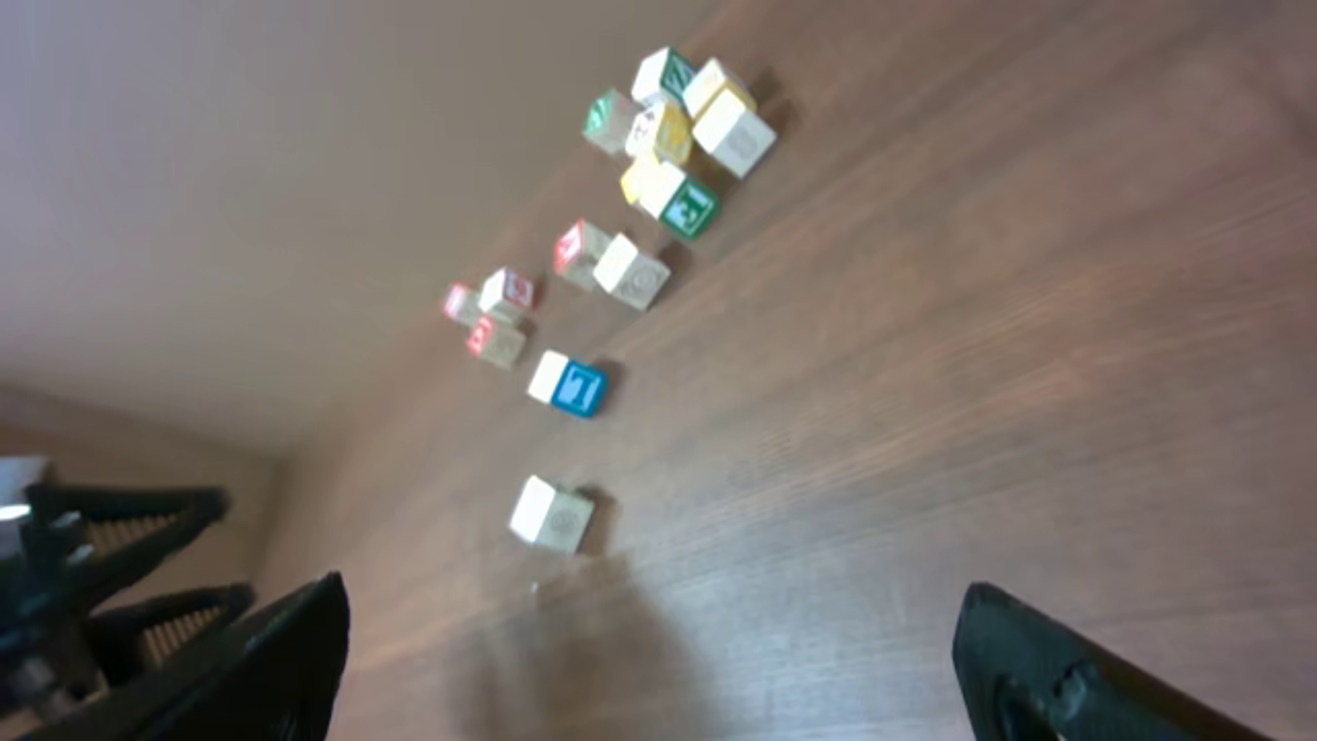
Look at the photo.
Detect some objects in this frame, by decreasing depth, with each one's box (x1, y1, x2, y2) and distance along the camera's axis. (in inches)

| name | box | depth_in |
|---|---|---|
| white cube block | [442, 284, 482, 327] | 22.8 |
| white cube block | [479, 268, 533, 323] | 20.4 |
| white cube block | [467, 315, 527, 368] | 19.9 |
| white cube block | [582, 89, 642, 154] | 19.4 |
| green letter block | [661, 49, 696, 101] | 17.7 |
| white cube block | [632, 47, 696, 105] | 17.5 |
| white cube block | [556, 218, 609, 290] | 17.4 |
| blue letter block | [551, 360, 607, 418] | 15.8 |
| white cube block | [593, 235, 671, 311] | 15.3 |
| white cube block | [683, 60, 757, 119] | 15.2 |
| green letter block | [661, 177, 718, 239] | 15.1 |
| white cube block | [693, 91, 776, 177] | 14.2 |
| white cube block | [508, 475, 595, 554] | 14.0 |

